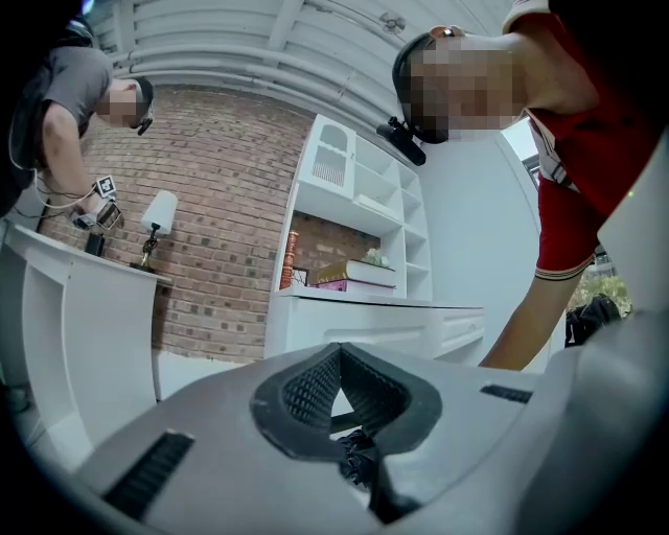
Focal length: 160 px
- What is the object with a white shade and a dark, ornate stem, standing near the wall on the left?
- It is a table lamp.
- Find which of pixel <266, 188> and the brick wall at pixel <209, 199> lies farther from the camera.
- Pixel <266, 188>.
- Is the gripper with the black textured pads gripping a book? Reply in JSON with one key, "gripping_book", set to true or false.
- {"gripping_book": false}
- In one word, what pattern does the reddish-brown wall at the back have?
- Brick
